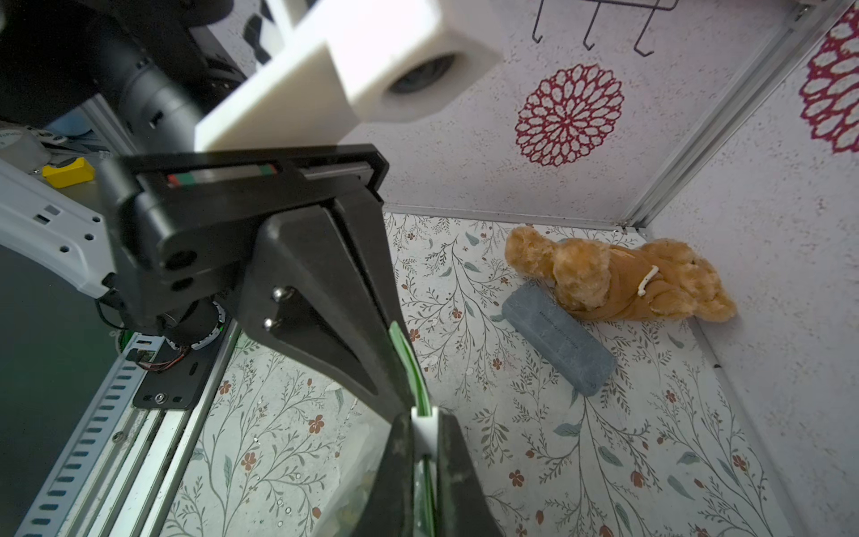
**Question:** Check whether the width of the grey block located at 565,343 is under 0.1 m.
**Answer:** Yep

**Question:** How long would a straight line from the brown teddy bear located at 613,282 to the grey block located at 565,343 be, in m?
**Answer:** I'd say 0.10 m.

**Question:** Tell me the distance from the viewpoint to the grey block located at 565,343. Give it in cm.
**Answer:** Estimated at 43 cm.

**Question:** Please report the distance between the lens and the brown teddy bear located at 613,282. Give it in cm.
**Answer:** About 40 cm.

